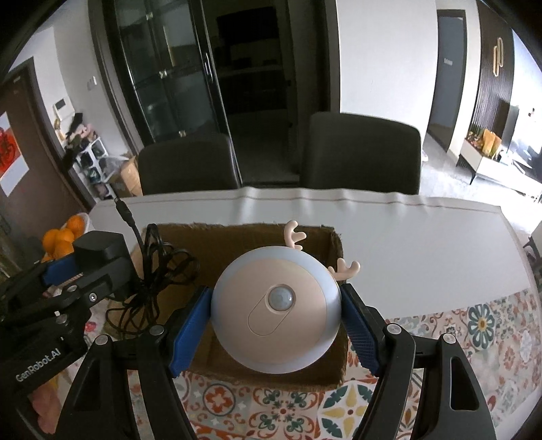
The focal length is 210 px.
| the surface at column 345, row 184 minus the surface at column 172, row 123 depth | -67.8 centimeters |
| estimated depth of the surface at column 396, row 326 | 7.0 centimeters |
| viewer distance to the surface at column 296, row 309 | 9.1 centimeters |
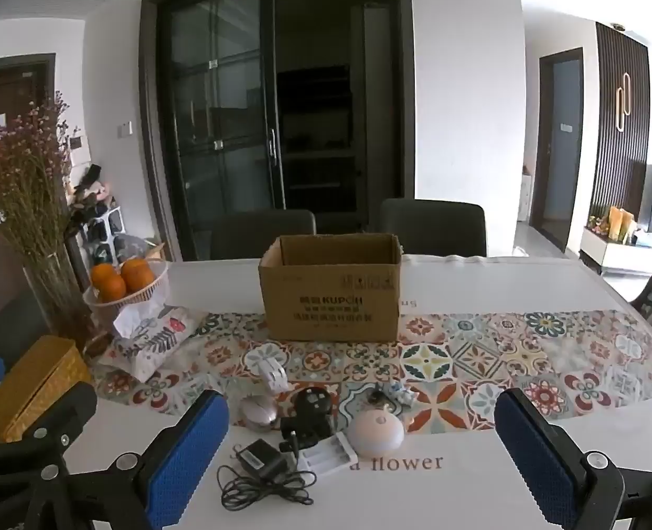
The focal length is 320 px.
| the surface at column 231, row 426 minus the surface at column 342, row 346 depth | -15.2 centimeters |
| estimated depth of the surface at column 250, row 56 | 153.6 centimeters |
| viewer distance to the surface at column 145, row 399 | 46.6 centimeters |
